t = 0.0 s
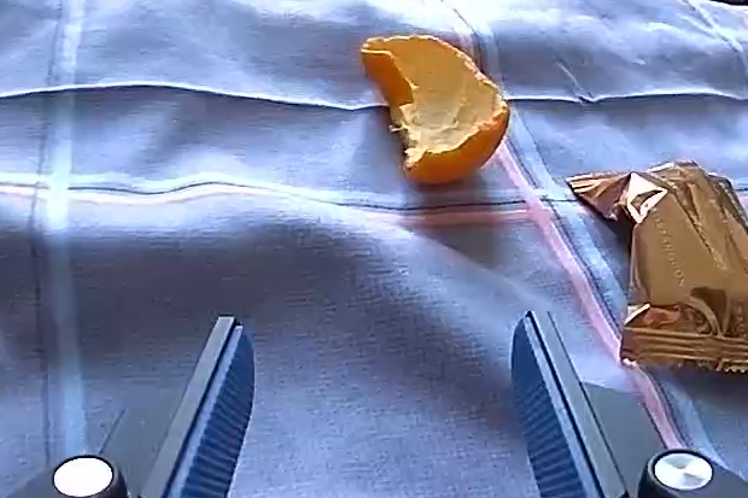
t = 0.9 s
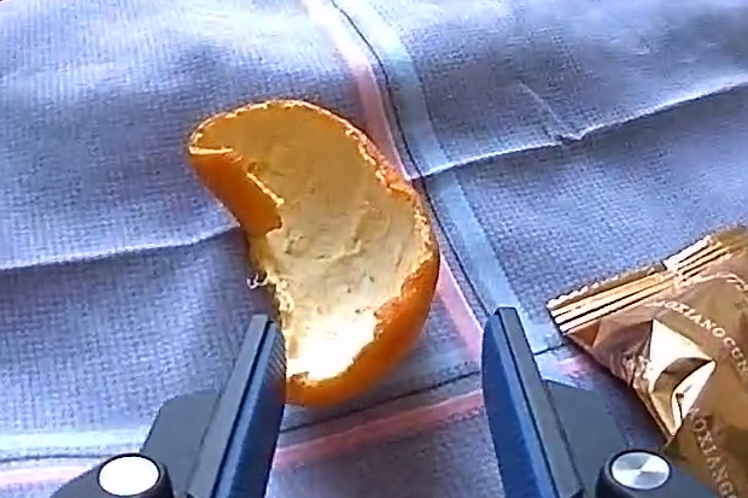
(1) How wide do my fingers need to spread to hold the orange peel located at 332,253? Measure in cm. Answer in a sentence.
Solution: To fit around the orange peel located at 332,253, the fingers should spread 3.9 centimeters.
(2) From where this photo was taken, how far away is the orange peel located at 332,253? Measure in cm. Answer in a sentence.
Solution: The depth at the orange peel located at 332,253 is 15.1 centimeters.
